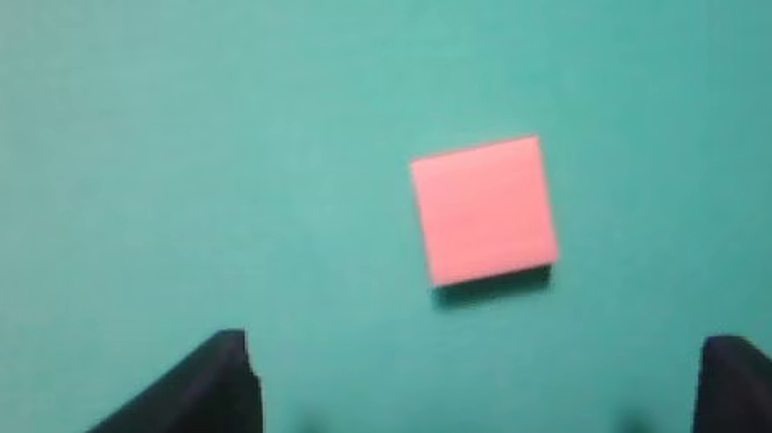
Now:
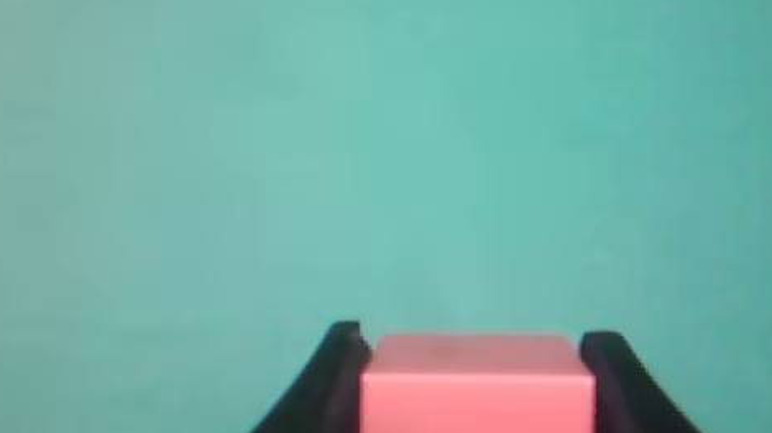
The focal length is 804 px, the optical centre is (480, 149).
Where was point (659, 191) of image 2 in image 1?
[489, 58]
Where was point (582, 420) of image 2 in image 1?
moved
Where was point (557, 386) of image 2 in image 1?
moved
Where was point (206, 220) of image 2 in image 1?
out of view
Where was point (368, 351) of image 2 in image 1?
on the gripper
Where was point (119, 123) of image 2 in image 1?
out of view
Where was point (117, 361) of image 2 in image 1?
out of view
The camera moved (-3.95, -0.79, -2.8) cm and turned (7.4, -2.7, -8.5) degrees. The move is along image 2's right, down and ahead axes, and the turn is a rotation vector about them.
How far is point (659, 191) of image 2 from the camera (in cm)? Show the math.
In image 1: (489, 58)
Lens distortion: small
Corrected for the turn = (489, 58) rotated by (-7.4, 2.7, 8.5) degrees = (532, 167)
Shift in x = 532 - 659 = -127 px
Pixels from centre = 532 - 480 = 52 px
Depth = (focal length × move right - pixels from centre × move ahead) / shift = (804 × (-3.95) - 52 × (-2.8)) / (-127) = (-3175.8 - (-145.6)) / (-127) = -3030.2 / (-127) = 23.9 cm
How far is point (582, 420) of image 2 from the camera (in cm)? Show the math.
In image 1: it moved, so can't triangulate
Depth by eye ≈ 9.5 cm
